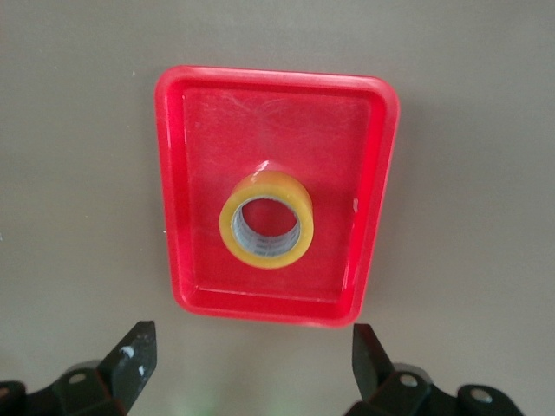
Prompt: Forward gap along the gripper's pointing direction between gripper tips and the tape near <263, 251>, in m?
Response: Looks like 0.259 m.

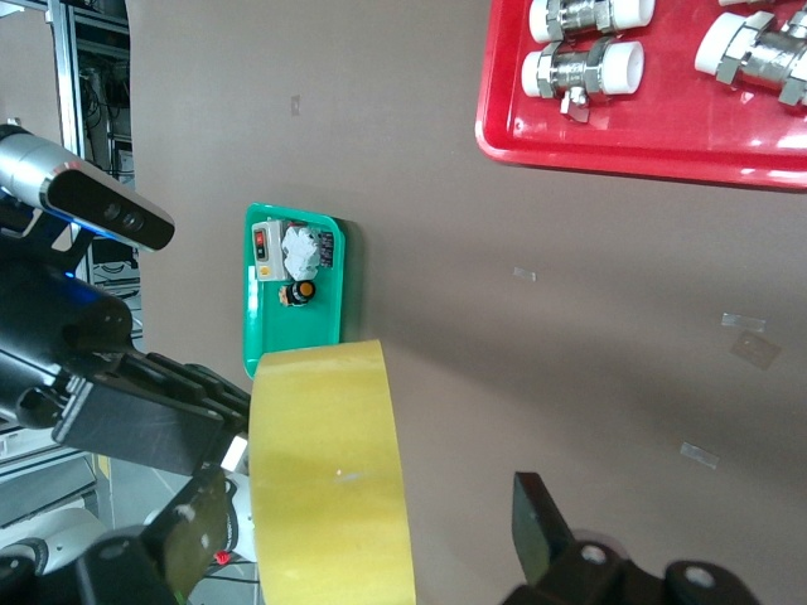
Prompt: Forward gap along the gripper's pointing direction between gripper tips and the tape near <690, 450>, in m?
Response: Looks like 0.278 m.

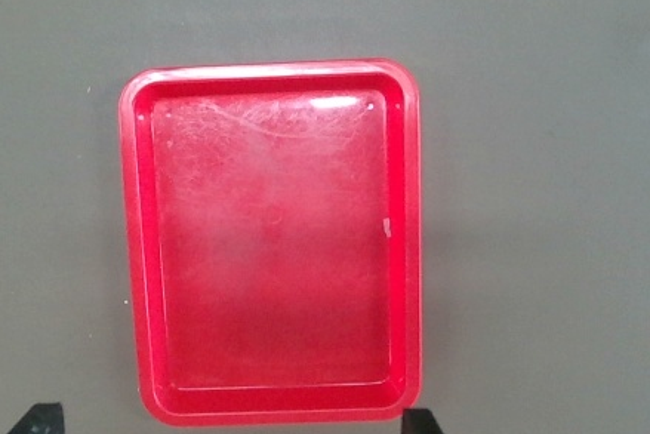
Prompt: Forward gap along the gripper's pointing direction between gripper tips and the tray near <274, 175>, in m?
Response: Looks like 0.383 m.

